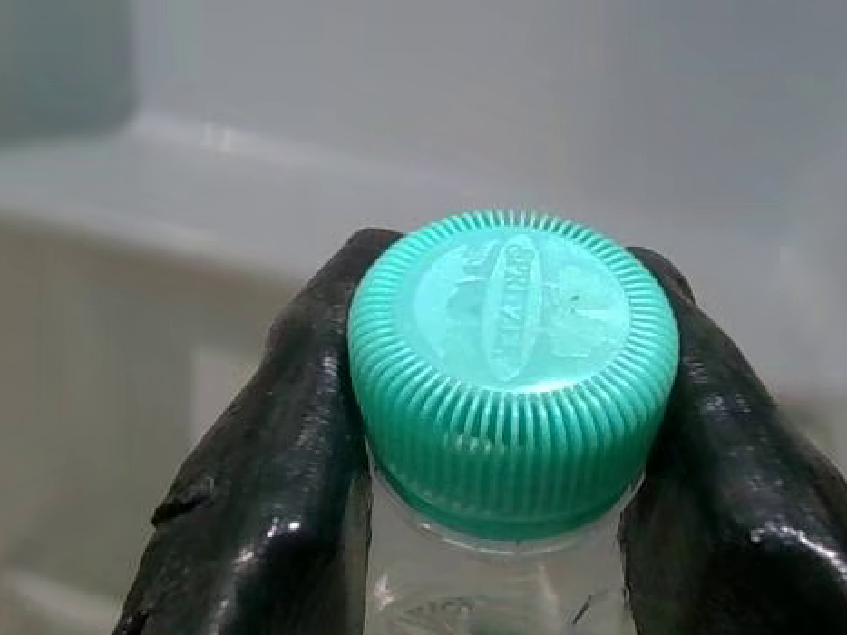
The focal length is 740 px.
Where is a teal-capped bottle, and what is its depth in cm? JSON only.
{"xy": [514, 338], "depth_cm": 6.9}
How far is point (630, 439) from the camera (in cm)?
6.6
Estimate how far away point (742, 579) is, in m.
0.059
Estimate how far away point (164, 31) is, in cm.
24.2
